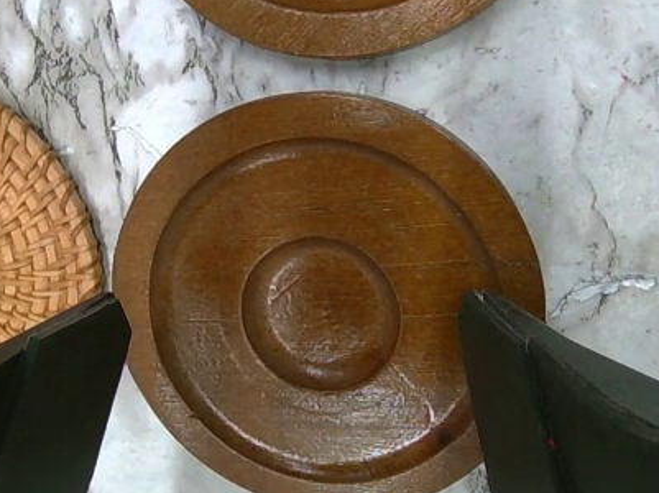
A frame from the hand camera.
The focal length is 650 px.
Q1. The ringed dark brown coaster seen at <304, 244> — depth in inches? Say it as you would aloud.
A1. six inches

